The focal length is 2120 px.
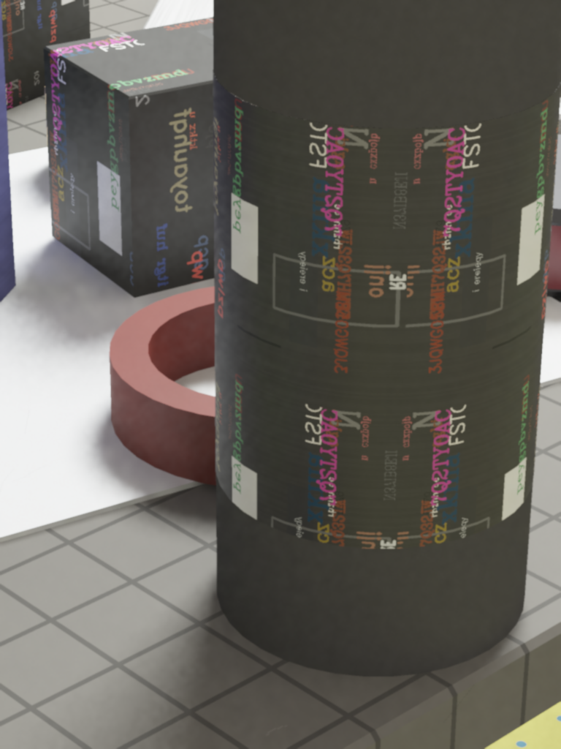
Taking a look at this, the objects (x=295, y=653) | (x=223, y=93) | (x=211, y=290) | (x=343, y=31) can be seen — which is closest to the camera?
(x=343, y=31)

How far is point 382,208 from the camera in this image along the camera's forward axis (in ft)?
1.658

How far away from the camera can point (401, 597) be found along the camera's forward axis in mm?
555

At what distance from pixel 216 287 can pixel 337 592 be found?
0.086 metres

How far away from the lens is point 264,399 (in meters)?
0.542

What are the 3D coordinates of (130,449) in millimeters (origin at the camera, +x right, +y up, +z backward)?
(-48, -24, -672)

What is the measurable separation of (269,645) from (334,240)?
124mm

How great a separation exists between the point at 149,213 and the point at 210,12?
1.031 ft

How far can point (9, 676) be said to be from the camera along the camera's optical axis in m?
0.565

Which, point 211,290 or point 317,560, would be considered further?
point 211,290

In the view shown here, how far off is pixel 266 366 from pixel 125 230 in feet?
0.790

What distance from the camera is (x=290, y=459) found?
54.4 centimetres

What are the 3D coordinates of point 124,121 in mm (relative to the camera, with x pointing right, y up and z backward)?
(-55, 89, -747)

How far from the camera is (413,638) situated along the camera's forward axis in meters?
0.562

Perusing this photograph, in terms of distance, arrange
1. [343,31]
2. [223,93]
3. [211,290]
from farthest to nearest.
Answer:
[211,290] → [223,93] → [343,31]

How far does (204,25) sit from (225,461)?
0.292m

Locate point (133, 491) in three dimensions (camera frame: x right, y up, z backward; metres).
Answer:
(-0.045, -0.036, -0.650)

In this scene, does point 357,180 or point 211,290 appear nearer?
point 357,180

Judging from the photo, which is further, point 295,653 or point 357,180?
point 295,653

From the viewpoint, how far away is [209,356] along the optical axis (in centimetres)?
72.3

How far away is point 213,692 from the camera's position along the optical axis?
0.559m

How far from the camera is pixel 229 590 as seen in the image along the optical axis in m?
0.584

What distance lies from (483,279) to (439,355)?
22 mm
